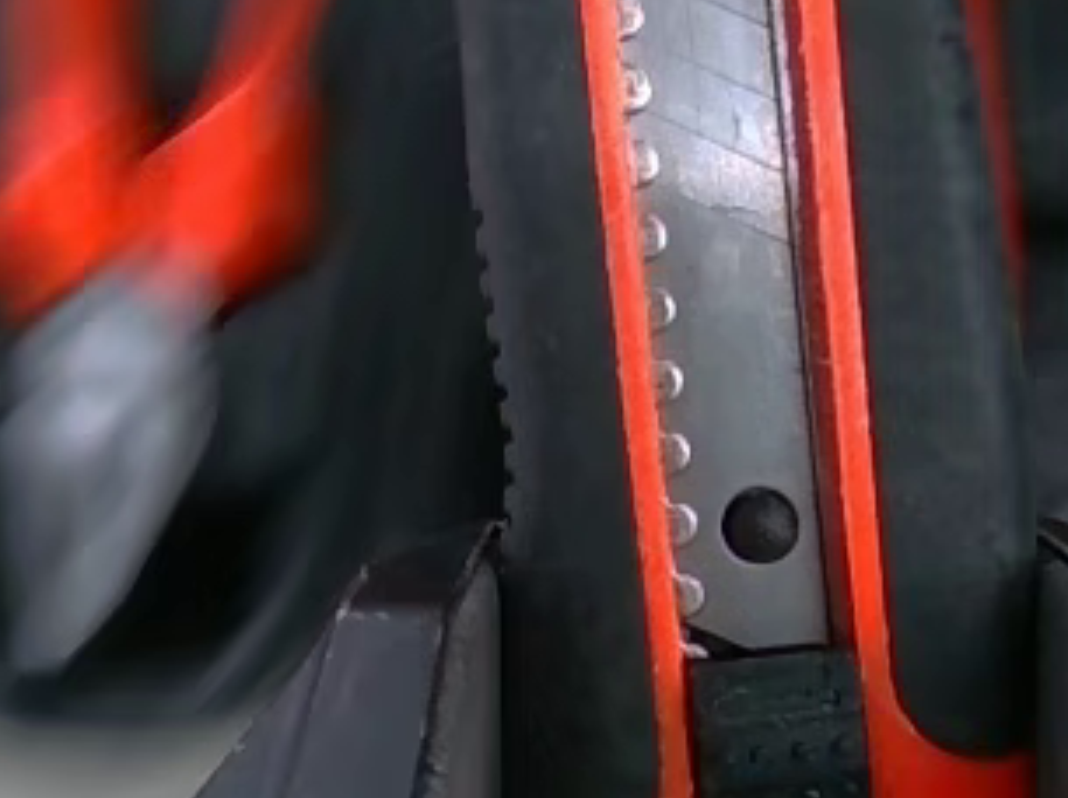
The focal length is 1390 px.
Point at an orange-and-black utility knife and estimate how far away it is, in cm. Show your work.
Pixel: (733, 183)
Edge pixels: (514, 476), (1025, 455)
Span in pixels = sqrt((1025 - 514)^2 + (476 - 455)^2) = 511 px
Physical span: about 3.5 cm
Distance = focal length * physical span / span in pixels = 1390 * 3.5 / 511 = 9.5 cm
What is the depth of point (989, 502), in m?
0.09
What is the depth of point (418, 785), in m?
0.07
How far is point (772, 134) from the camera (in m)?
0.09
